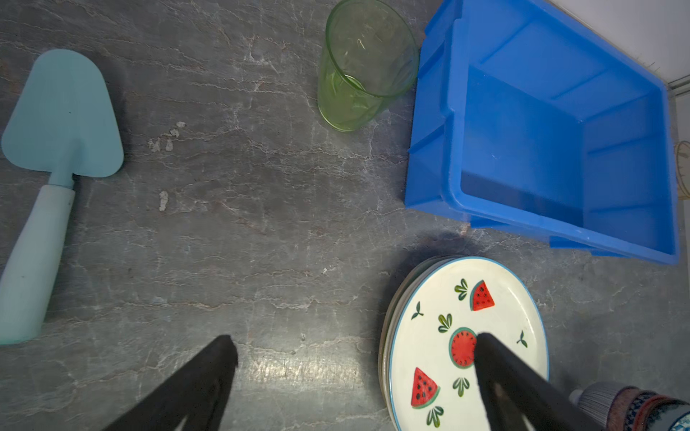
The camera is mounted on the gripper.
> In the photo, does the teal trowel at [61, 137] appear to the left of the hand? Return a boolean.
True
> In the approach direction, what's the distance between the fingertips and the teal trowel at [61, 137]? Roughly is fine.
5 in
